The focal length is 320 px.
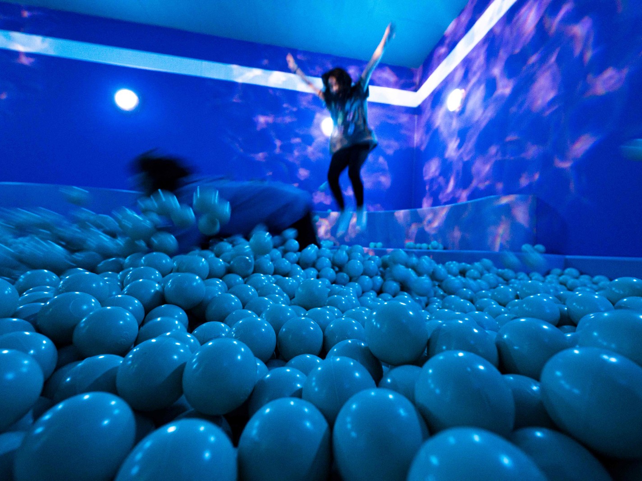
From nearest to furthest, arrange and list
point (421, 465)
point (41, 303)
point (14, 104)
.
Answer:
point (421, 465) < point (41, 303) < point (14, 104)

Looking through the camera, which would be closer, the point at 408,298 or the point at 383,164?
the point at 408,298

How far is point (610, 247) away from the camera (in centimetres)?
152

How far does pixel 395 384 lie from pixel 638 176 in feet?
5.61

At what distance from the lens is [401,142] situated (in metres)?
3.74

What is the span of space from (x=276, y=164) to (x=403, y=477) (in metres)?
3.38

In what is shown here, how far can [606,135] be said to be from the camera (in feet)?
5.04

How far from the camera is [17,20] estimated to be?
3.01 m

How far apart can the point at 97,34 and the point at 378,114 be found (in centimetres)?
297

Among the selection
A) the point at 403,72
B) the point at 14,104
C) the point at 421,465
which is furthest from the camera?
the point at 403,72

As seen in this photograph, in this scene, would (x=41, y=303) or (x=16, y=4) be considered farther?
(x=16, y=4)

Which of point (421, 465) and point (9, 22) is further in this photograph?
point (9, 22)

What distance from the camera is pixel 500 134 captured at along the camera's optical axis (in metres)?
2.33

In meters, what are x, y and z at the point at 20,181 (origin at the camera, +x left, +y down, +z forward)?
(2.83, -0.56, 2.99)

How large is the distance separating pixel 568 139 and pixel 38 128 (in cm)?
422

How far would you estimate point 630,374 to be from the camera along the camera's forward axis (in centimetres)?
27

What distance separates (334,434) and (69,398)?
226mm

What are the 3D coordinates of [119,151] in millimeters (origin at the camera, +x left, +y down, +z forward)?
(2001, -886, 3169)

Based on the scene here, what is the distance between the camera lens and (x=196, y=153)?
3.29m

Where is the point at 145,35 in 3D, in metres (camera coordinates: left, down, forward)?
(1.78, -2.08, 3.24)

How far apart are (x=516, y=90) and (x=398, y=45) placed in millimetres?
1672

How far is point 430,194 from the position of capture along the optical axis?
3.38 metres

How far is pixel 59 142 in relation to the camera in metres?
3.05
